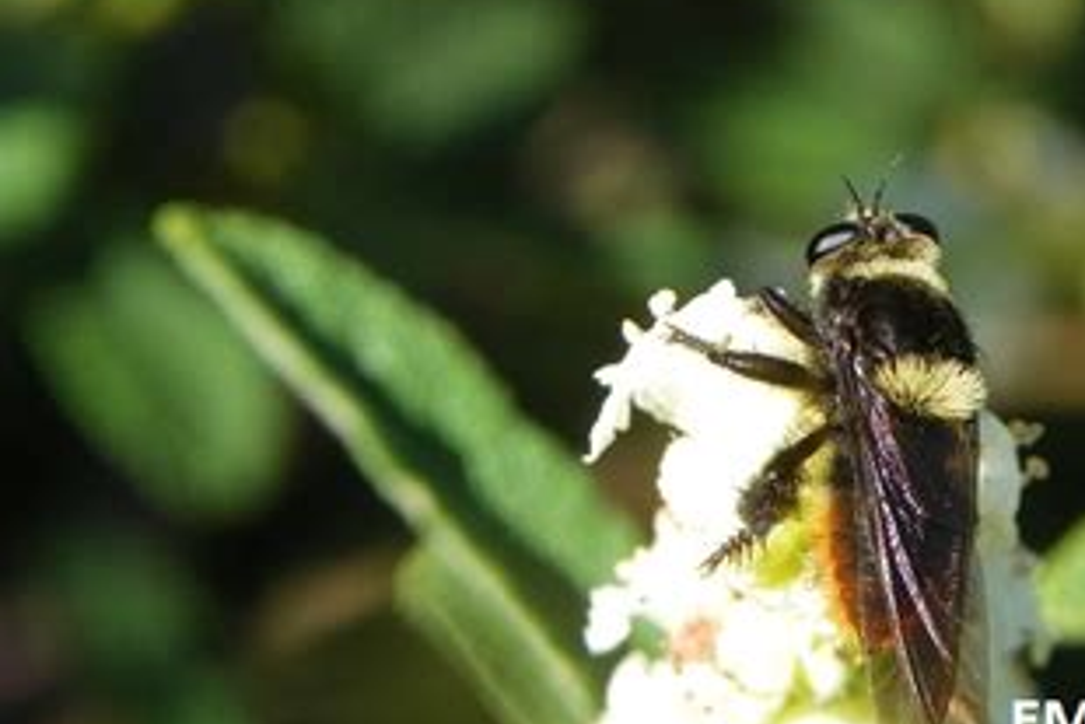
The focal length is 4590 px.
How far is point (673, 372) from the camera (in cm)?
18.0
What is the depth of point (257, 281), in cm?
18.6
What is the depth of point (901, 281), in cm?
18.7
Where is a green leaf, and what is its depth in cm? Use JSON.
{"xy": [432, 459], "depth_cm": 18.5}
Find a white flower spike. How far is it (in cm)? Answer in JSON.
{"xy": [754, 641], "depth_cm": 17.7}
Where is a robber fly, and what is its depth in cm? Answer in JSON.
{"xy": [883, 463], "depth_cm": 18.0}
